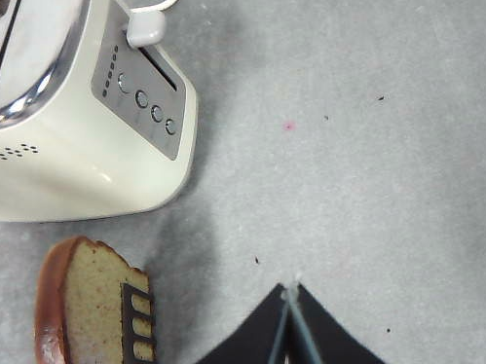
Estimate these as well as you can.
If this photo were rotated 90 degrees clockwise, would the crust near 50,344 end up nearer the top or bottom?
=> Top.
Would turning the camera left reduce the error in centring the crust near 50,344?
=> Yes.
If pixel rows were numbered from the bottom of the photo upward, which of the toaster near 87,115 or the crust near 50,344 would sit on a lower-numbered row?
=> The crust.
